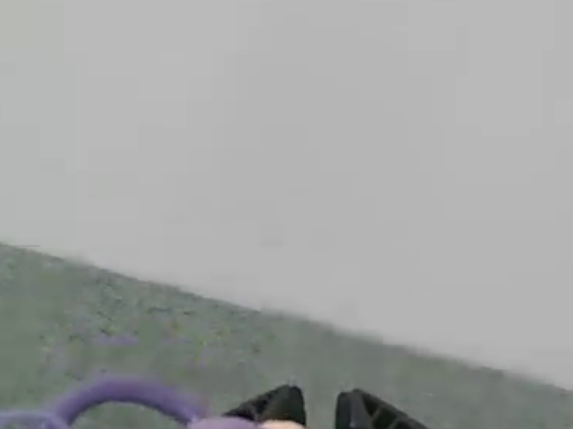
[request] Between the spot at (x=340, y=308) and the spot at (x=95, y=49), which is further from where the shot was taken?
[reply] The spot at (x=340, y=308).
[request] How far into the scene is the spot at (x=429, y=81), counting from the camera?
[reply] Approx. 46.1cm.
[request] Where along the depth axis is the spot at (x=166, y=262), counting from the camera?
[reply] Approx. 49.4cm.
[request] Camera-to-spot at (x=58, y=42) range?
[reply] Approx. 44.0cm.
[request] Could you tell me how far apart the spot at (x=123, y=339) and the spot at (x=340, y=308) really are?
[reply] Approx. 16.5cm.
